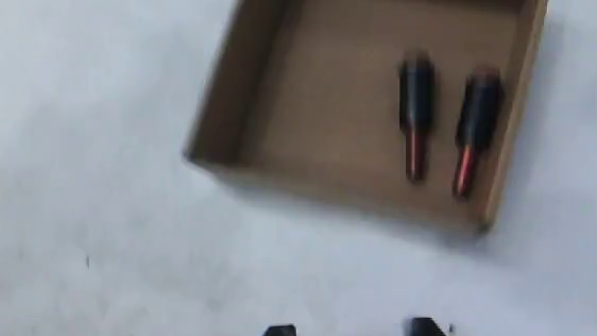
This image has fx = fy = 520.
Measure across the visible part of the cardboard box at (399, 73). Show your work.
Physical size ~ 14.4 cm
Edge pixels: (228, 34), (524, 102)
Apparent size = sqrt((524 - 228)**2 + (102 - 34)**2) = 304 px
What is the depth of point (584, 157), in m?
0.277
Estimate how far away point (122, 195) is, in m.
0.288
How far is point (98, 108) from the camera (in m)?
0.297
